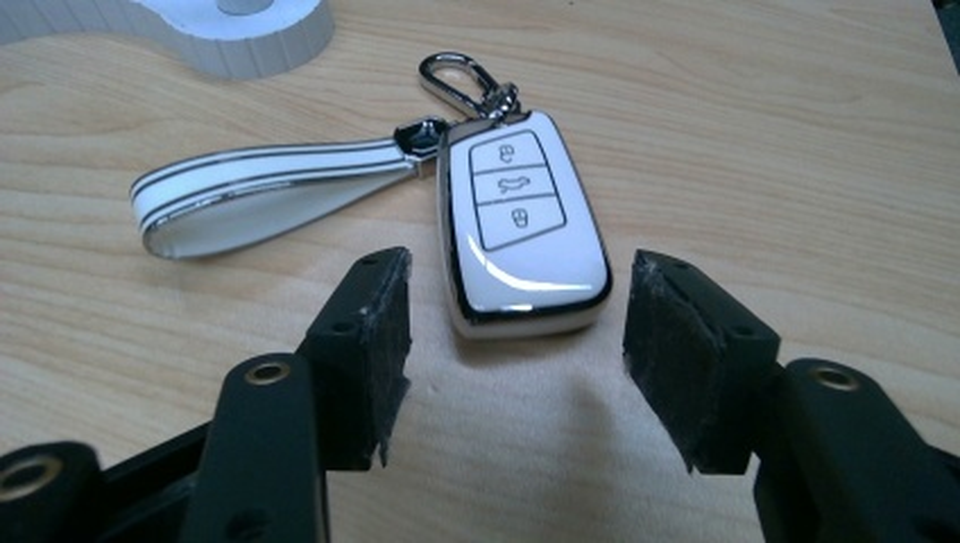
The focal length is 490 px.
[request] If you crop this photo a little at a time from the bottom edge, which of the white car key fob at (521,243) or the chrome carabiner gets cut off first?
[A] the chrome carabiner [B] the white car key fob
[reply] [B]
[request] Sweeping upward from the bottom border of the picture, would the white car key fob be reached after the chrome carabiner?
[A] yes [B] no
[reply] [B]
